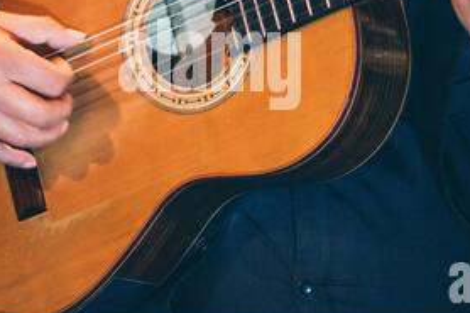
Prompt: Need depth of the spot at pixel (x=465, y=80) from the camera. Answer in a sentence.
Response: The spot at pixel (x=465, y=80) lies at roughly 107.8 cm from the camera.

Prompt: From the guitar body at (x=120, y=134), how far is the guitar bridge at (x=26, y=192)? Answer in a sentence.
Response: The guitar bridge at (x=26, y=192) lies at a distance from the guitar body at (x=120, y=134) of about 8.9 cm.

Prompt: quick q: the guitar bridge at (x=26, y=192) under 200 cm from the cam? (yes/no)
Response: yes

